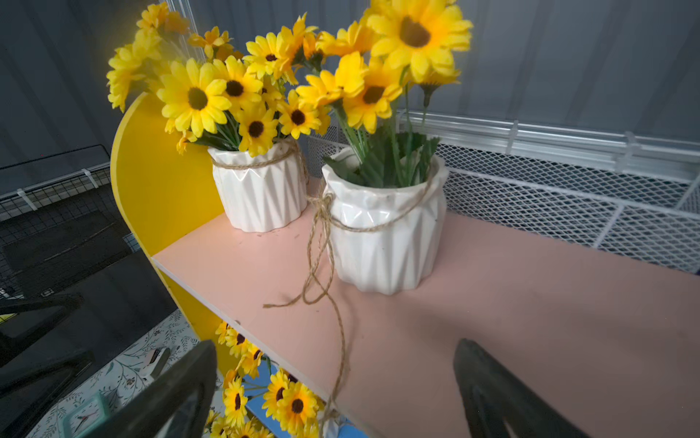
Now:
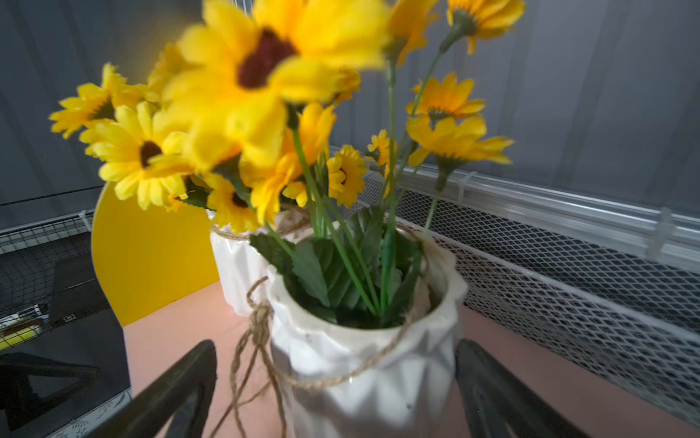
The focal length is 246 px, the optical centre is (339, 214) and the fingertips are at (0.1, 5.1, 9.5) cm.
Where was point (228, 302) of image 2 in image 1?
[235, 225]
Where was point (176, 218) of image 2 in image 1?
[180, 161]
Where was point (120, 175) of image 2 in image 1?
[177, 113]
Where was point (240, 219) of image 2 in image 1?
[255, 146]
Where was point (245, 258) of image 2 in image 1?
[251, 185]
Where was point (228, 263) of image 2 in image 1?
[238, 190]
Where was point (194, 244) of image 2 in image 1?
[195, 185]
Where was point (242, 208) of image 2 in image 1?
[255, 139]
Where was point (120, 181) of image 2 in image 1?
[178, 117]
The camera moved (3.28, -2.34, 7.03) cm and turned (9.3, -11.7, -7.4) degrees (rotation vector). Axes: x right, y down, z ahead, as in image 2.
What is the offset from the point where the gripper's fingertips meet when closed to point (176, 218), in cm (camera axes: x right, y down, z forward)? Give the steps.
Match in image 1: (180, 161)
Lens distortion: small
With the camera's turn undone = (180, 161) rotated by (-9.3, 11.7, 7.4) degrees = (251, 190)
Disparity in x = 251 - 176 = 75 px
Pixels from centre = 251 - 339 = -88 px
Depth = (focal length · move right - pixels from centre · move ahead) / disparity = (246 · 3.28 - (-88) · 7.03) / 75 = (806.88 - (-618.64)) / 75 = 1425.52 / 75 = 19.0 cm
Right of the camera = (x - centre x) · depth / focal length = (176 - 339) · 19.0 / 246 = -12.6 cm
Down from the camera = (y - centre y) · depth / focal length = (218 - 214) · 19.0 / 246 = 0.3 cm
Offset = (right, down, depth) - fingertips = (-12.6, 0.3, 19.0) - (0.1, 5.1, 9.5) = (-12.7, -4.8, 9.5) cm
Between the fingers? no
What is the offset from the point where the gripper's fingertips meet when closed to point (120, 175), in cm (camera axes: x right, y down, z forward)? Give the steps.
Match in image 1: (177, 113)
Lens distortion: small
With the camera's turn undone = (177, 113) rotated by (-9.3, 11.7, 7.4) degrees = (257, 150)
Disparity in x = 257 - 120 = 137 px
Pixels from centre = 257 - 339 = -82 px
Depth = (focal length · move right - pixels from centre · move ahead) / disparity = (246 · 3.28 - (-82) · 7.03) / 137 = (806.88 - (-576.46)) / 137 = 1383.34 / 137 = 10.1 cm
Right of the camera = (x - centre x) · depth / focal length = (120 - 339) · 10.1 / 246 = -9.0 cm
Down from the camera = (y - centre y) · depth / focal length = (175 - 214) · 10.1 / 246 = -1.6 cm
Offset = (right, down, depth) - fingertips = (-9.0, -1.6, 10.1) - (0.1, 5.1, 9.5) = (-9.1, -6.7, 0.6) cm
Between the fingers? no
